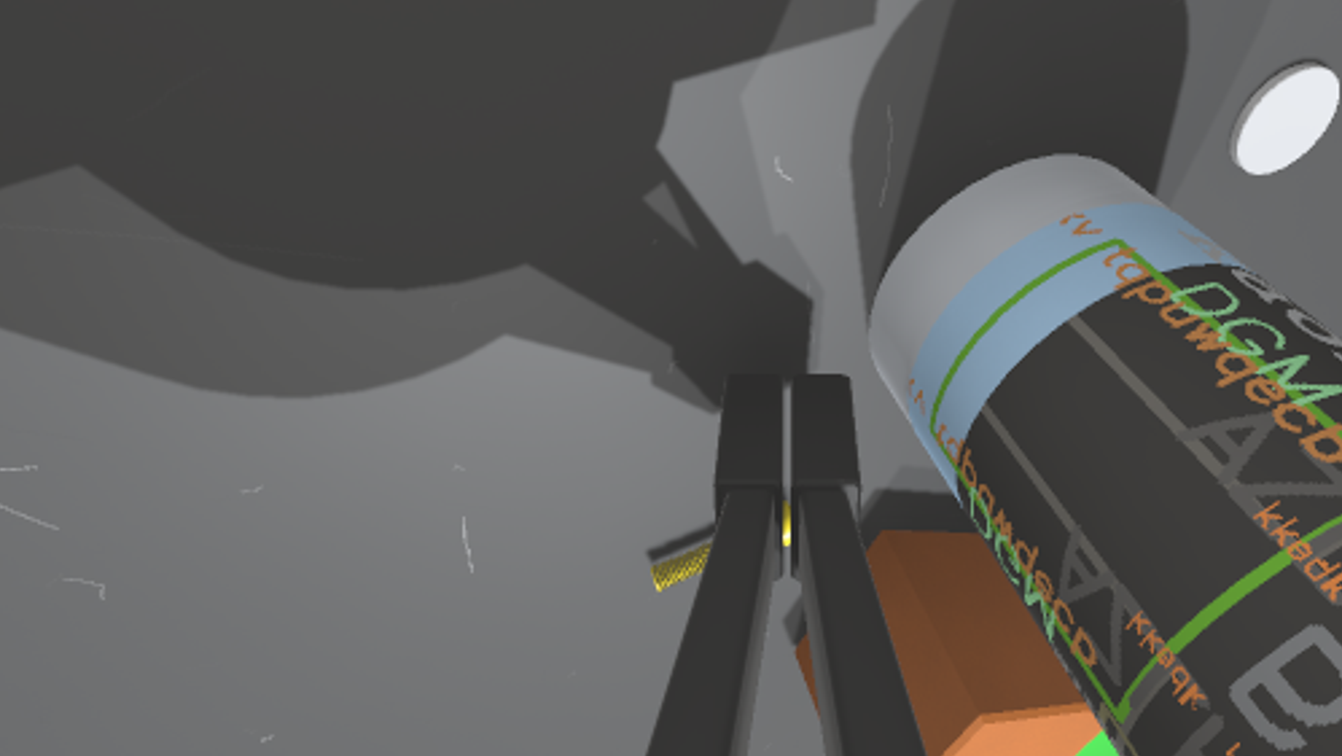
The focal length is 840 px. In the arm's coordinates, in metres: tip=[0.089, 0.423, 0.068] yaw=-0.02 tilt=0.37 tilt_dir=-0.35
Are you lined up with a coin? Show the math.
Coin: pixel (1284, 119)
Spot straight below the gripper: (764, 374)
Gap right in the image ~ 0.092 m
Gap up in the image ~ 0.031 m
Image right, in the arm's axes = (cos(yaw), sin(yaw)) = (cos(-0.02), sin(-0.02)) = (1.000, -0.020)
Image up, in the arm's axes = (-sin(yaw), cos(yaw)) = (0.020, 1.000)
Move = gap right * image right + gap up * image up = 0.092 * (1.000, -0.020) + 0.031 * (0.020, 1.000) = (0.093, 0.029) m
Goal = tip + move = (0.089, 0.423) + (0.093, 0.029) = (0.182, 0.452) m
Distance to move = sqrt(0.093**2 + 0.029**2) = 0.097 m
Lined up (within 0.02 m)? 0.097 >= 0.02, so no
